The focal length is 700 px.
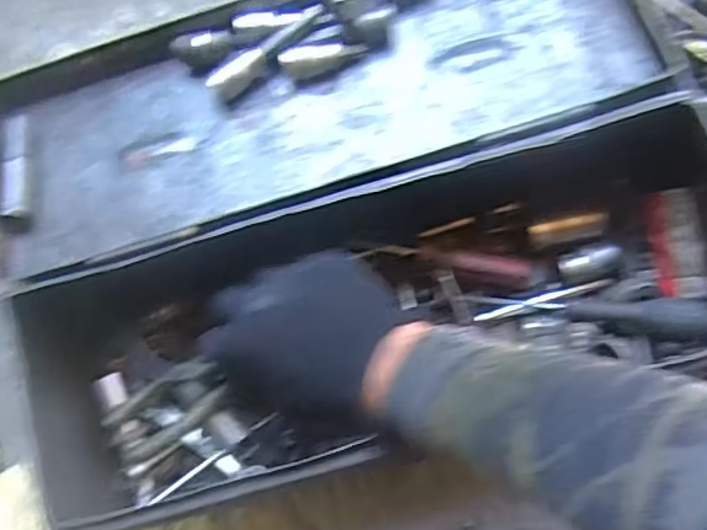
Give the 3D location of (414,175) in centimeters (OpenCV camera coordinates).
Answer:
(3.7, -5.2, 42.8)

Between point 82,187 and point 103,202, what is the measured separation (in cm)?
1.8

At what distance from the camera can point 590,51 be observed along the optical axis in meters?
0.476

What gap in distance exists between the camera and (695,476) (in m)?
0.231

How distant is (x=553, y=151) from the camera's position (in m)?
0.557

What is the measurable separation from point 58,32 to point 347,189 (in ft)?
1.196

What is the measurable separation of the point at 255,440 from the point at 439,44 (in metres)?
0.302

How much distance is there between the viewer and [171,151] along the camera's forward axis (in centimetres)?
48.8

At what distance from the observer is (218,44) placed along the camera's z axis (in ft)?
1.625

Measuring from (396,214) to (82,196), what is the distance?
231 millimetres

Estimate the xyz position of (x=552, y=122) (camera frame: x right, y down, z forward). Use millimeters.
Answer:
(118, -82, 426)

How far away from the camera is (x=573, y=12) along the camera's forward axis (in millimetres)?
491

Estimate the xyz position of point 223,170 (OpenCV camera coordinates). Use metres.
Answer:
(-0.086, -0.060, 0.475)

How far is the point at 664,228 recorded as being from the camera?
19.19 inches

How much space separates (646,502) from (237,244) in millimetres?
330

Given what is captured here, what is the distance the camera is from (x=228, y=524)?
532 mm

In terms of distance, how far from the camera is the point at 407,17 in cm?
51.0
